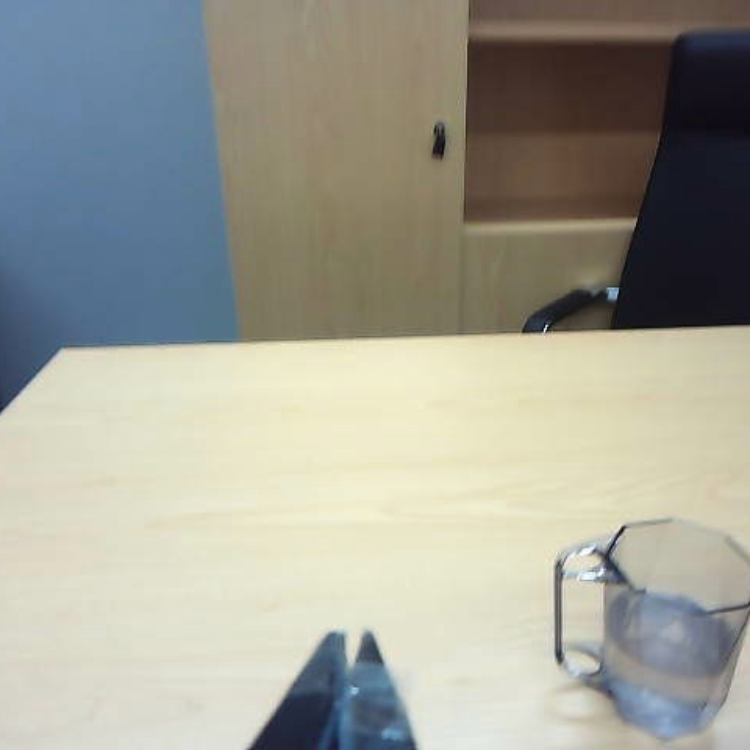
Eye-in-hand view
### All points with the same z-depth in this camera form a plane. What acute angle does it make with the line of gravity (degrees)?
24

